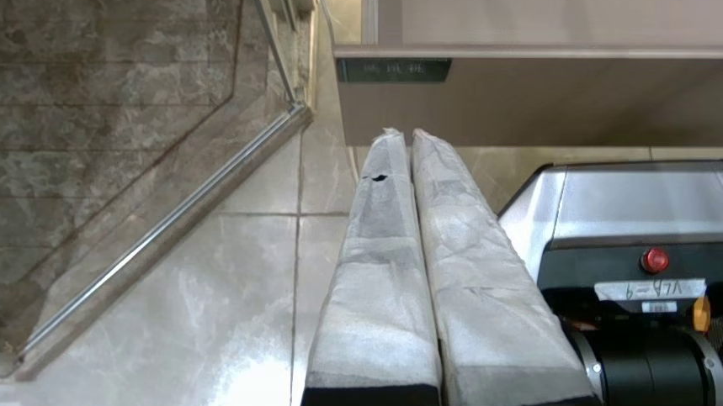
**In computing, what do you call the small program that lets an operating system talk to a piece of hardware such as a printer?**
A device driver

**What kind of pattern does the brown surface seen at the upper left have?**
It has a mottled, marble-like pattern with lighter veins and darker lines running across it.

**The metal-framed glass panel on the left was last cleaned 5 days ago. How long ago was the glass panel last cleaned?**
5 days ago

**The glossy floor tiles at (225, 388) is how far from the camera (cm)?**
72.8 centimetres

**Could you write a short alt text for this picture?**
Two gripper fingers wrapped in pale material point over a shiny tiled floor, with a machine bearing a red button on the right.

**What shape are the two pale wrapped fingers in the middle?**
Long and tapered, narrowing towards the tips

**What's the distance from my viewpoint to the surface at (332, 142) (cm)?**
80.4 centimetres

